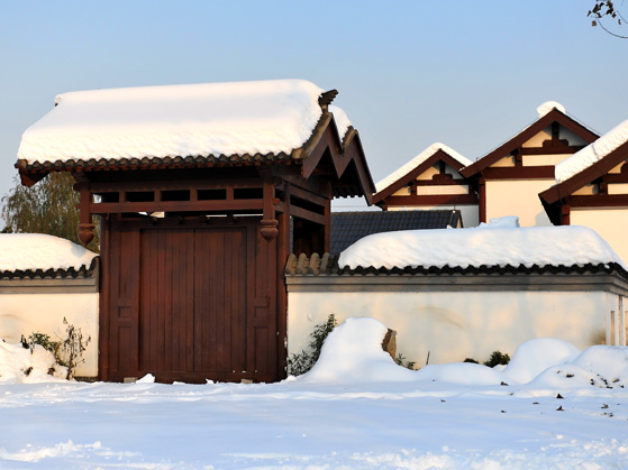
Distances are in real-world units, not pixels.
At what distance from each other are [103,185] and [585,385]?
7.86m

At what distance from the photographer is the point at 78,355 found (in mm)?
15472

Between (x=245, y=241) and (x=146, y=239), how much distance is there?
1.66 m

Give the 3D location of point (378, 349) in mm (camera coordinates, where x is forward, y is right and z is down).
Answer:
(13678, 897, 1609)

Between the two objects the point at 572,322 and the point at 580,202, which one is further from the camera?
the point at 580,202

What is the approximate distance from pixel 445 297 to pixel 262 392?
4.02m

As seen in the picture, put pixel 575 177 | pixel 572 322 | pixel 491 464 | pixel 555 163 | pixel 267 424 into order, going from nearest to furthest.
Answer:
pixel 491 464
pixel 267 424
pixel 572 322
pixel 575 177
pixel 555 163

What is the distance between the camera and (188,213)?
626 inches

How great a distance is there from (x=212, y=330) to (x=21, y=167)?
391 centimetres

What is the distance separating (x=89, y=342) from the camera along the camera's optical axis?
1548 cm

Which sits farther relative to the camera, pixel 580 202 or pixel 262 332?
pixel 580 202

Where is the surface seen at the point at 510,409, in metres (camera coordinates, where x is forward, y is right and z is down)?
(9.58, 1.92, 1.72)

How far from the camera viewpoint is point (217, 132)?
14.6m

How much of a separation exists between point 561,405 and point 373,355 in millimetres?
4003

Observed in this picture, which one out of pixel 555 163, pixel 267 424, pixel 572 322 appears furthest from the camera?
pixel 555 163

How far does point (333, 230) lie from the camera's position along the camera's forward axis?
1182 inches

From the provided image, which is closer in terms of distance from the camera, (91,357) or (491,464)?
(491,464)

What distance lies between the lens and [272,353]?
15.0 m

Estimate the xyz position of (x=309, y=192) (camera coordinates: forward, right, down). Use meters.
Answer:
(16.32, -0.08, -0.72)

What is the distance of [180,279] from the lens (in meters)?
15.4

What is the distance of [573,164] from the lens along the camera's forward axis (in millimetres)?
22564

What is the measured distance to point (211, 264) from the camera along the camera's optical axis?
1537 centimetres

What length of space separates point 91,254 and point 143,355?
1896 millimetres
